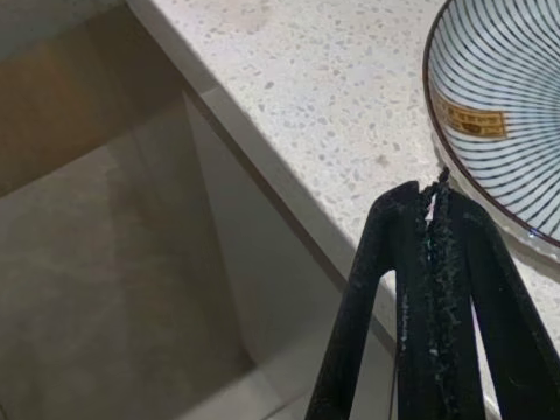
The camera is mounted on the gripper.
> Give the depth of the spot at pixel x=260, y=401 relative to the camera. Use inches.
Around 45.6 inches
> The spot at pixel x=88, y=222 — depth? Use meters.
Around 1.386 meters
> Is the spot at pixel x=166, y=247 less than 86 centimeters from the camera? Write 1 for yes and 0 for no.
0
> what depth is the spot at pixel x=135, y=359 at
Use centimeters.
Around 122.2 centimeters
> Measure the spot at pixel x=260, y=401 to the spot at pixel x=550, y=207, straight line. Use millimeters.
Around 919 millimeters
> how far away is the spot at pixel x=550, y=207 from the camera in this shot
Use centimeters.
Around 30.1 centimeters
